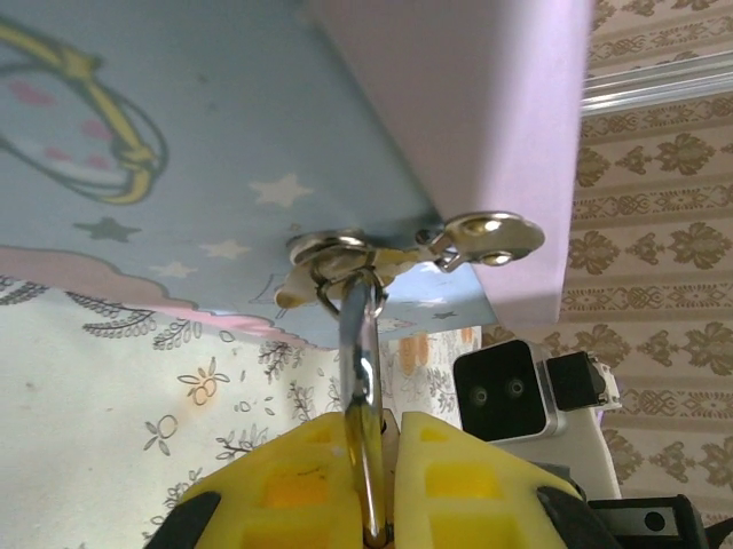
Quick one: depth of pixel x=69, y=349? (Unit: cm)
approximately 8.8 cm
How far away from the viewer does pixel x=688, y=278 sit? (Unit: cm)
approximately 60.0 cm
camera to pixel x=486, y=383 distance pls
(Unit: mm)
approximately 205 mm
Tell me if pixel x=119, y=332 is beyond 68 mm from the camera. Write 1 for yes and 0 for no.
1
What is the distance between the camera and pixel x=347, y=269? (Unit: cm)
approximately 7.3 cm
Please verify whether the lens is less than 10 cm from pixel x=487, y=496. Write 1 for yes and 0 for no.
1
